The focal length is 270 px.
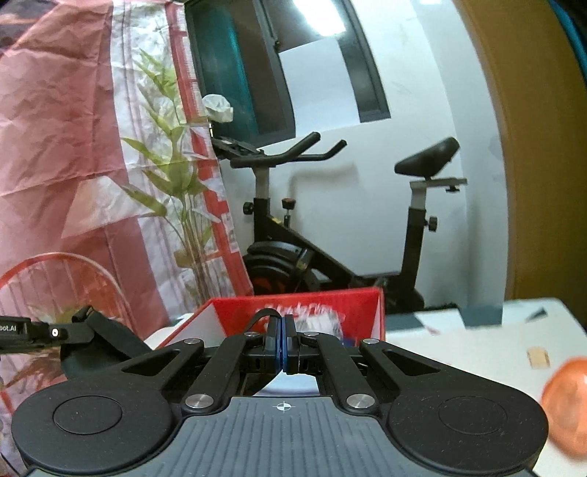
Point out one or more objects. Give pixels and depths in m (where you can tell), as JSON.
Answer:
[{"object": "thin black band", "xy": [264, 313]}, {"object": "black exercise bike", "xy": [316, 255], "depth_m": 1.040}, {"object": "green leafy plant", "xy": [172, 176], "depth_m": 0.762}, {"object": "dark-framed window", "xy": [256, 73]}]

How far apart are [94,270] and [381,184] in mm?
1097

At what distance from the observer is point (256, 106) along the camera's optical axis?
1396mm

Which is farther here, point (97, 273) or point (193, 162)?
point (193, 162)

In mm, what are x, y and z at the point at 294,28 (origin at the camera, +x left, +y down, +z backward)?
(-79, -1250, -1113)

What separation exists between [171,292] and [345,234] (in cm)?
81.2

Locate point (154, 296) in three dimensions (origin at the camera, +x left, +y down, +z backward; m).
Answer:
(0.344, 0.109, -0.691)

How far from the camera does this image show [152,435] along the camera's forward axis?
1.64 inches

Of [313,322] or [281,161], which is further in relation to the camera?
[281,161]

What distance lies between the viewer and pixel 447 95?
2.765 feet

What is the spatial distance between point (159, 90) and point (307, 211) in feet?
2.78

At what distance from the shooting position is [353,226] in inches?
47.59

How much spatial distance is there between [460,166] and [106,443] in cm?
126.9

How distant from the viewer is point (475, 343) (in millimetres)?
361

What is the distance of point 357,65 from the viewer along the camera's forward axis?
1.07 meters

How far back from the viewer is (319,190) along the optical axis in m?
1.23

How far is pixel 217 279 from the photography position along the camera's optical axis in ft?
3.00

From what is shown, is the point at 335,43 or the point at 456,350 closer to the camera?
the point at 456,350
